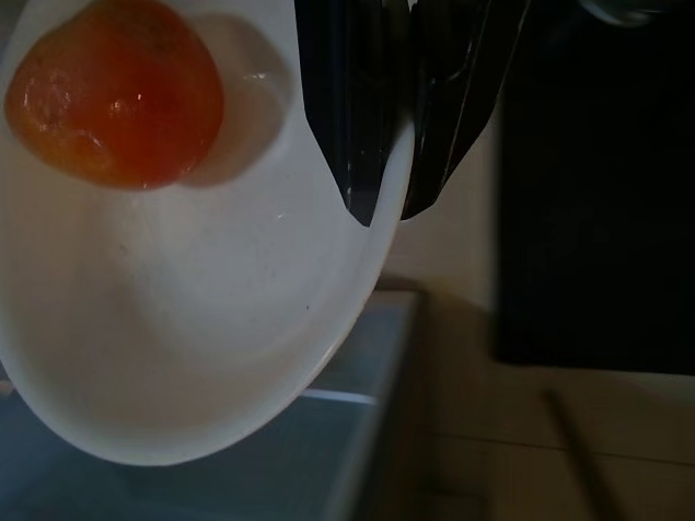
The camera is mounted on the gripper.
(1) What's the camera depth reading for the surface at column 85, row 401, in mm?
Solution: 114 mm
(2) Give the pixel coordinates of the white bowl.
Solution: column 195, row 324
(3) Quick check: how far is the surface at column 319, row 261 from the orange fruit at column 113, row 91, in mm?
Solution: 68 mm
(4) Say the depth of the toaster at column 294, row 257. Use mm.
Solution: No toaster in view, so I can't say.
